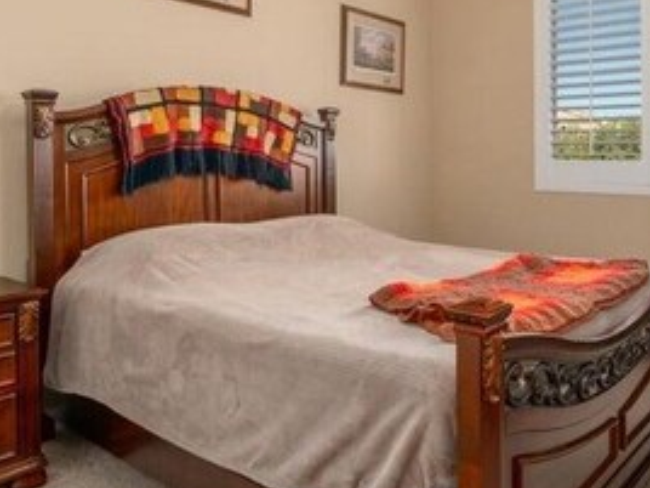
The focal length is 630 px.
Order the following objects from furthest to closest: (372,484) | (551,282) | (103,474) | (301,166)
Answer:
(301,166)
(103,474)
(551,282)
(372,484)

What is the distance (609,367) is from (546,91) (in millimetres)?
2797

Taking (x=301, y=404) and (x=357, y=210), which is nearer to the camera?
(x=301, y=404)

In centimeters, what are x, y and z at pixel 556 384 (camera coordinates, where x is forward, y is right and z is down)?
(164, 62, 36)

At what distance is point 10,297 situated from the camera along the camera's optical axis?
2.60 meters

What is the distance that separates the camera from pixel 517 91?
4.32 m

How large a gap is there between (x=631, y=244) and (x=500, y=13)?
1918mm

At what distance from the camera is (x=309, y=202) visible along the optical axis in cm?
391

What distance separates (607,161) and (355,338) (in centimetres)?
283

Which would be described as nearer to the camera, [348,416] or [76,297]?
[348,416]

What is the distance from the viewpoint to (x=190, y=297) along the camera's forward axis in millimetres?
2477

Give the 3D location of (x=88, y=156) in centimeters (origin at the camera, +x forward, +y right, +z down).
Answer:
(309, -102, -42)

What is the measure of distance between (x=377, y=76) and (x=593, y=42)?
5.05 feet

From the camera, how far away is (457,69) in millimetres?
4684

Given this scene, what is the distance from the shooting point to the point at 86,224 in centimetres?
311

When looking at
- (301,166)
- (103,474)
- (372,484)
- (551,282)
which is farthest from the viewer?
(301,166)

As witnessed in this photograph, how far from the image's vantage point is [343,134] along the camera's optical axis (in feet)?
14.2

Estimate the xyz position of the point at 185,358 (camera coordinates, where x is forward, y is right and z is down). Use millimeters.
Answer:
(2276, -419, 346)

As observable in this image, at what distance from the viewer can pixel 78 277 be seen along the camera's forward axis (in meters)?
2.92

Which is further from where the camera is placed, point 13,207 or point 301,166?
point 301,166

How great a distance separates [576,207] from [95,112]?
2954 mm

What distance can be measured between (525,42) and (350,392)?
3377 millimetres

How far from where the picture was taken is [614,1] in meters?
3.68
